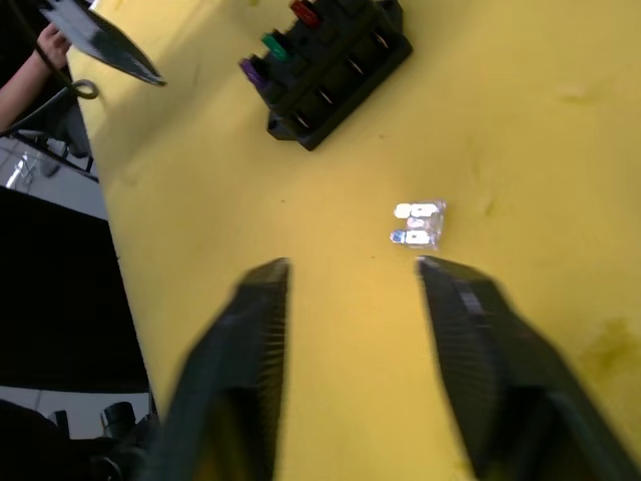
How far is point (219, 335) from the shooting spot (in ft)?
0.221

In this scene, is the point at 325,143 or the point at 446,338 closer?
the point at 446,338

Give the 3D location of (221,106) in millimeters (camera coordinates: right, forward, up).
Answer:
(-61, 242, 81)

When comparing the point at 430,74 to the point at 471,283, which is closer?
the point at 471,283

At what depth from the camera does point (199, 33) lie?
287 mm

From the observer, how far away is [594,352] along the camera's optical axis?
0.351ft

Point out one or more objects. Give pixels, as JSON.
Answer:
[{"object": "clear fuse", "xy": [419, 223]}]

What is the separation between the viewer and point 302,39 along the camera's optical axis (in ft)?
0.575

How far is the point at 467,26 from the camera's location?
0.159 m

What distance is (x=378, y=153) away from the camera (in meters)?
0.167

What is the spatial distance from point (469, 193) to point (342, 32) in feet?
0.283

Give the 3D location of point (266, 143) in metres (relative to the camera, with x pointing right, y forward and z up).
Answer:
(-0.029, 0.209, 0.050)

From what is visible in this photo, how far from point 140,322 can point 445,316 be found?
200 mm

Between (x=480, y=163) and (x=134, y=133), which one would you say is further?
(x=134, y=133)

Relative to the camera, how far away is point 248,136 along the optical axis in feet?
0.714

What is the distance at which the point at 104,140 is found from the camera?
0.334 metres

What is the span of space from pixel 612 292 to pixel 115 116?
1.183 ft

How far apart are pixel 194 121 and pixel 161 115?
47 millimetres
